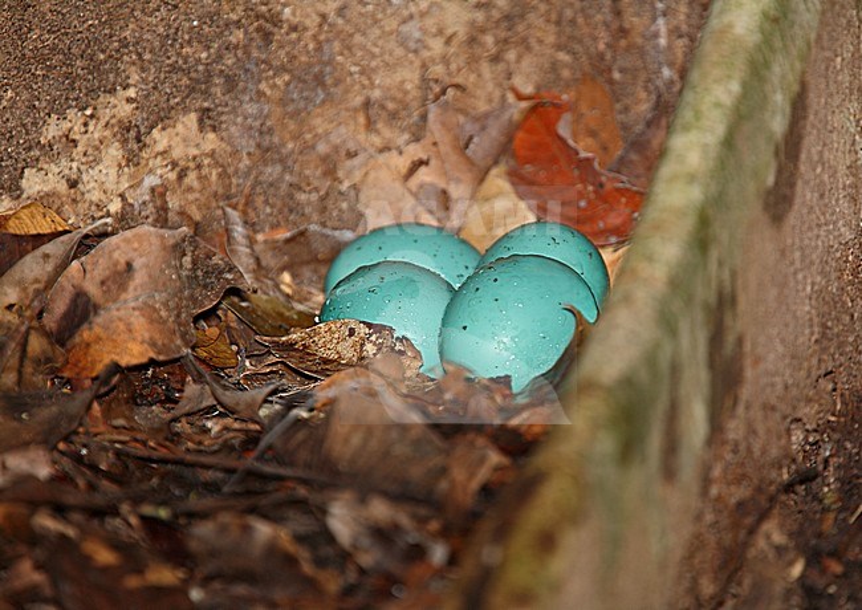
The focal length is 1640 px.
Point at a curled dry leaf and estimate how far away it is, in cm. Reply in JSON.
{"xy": [382, 439], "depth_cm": 42.0}
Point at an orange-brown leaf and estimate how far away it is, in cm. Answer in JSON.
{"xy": [569, 178], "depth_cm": 63.8}
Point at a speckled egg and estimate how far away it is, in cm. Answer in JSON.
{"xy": [515, 317], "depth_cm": 51.2}
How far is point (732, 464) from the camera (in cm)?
44.4
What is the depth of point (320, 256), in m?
0.627
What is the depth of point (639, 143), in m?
0.649
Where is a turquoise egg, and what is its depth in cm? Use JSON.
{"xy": [407, 251], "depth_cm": 57.1}
